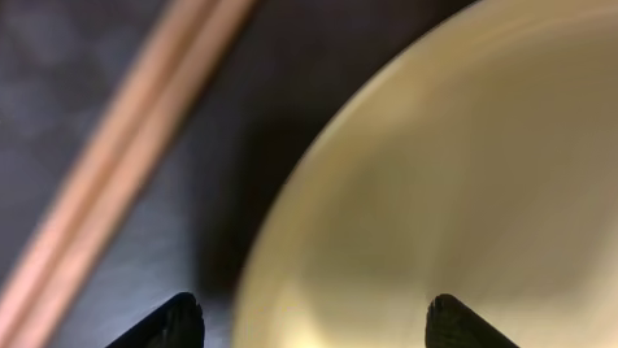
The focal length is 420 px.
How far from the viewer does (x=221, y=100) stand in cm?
9.7

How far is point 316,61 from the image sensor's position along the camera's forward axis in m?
0.096

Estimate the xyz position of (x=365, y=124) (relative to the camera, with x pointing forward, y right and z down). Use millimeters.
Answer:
(98, 13, -12)

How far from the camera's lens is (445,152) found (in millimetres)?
99

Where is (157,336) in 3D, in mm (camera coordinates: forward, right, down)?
(75, -27, 29)

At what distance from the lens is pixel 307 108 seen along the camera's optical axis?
0.098 m

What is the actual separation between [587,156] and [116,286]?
119 mm

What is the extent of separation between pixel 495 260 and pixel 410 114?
42 mm

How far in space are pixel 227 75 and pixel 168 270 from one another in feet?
0.163

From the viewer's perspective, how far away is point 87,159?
99 millimetres

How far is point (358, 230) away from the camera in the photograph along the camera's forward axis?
0.336 ft

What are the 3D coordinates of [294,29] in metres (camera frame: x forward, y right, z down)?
(0.095, -0.003, -0.033)

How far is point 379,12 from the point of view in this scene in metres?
0.094

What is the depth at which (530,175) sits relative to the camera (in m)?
0.100

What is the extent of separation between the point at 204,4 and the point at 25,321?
0.297 ft

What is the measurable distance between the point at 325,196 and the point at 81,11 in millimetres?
70

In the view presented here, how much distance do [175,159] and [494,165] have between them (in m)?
0.075

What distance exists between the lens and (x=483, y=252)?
4.08 inches
